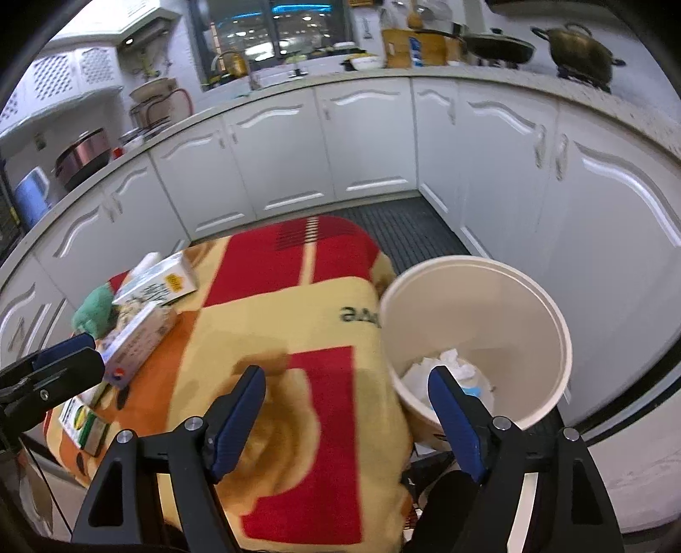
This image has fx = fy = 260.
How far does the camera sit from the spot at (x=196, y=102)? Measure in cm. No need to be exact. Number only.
115

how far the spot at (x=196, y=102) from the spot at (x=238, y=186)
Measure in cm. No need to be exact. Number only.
84

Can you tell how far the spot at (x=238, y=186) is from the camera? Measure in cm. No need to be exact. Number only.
121

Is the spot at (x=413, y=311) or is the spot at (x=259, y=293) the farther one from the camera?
spot at (x=413, y=311)

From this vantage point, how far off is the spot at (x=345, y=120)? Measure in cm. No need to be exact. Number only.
103

